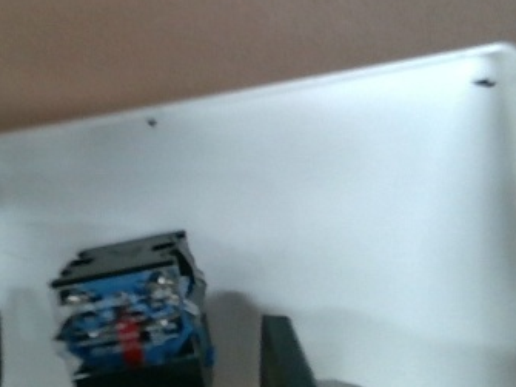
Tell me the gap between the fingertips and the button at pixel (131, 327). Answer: approx. 0.004 m
